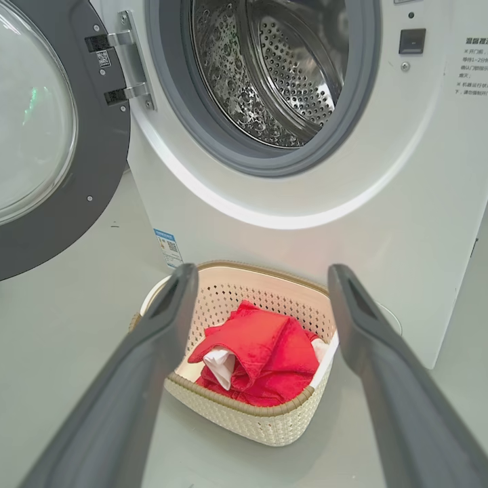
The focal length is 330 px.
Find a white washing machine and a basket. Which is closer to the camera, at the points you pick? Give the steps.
White washing machine: pixel (287, 163), depth: about 44.3 cm
Basket: pixel (233, 282), depth: about 58.0 cm
Compare the depths: 44.3 < 58.0
Closer to the camera: white washing machine
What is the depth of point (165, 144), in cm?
52.0
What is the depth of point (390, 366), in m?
0.075
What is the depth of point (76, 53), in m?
0.399
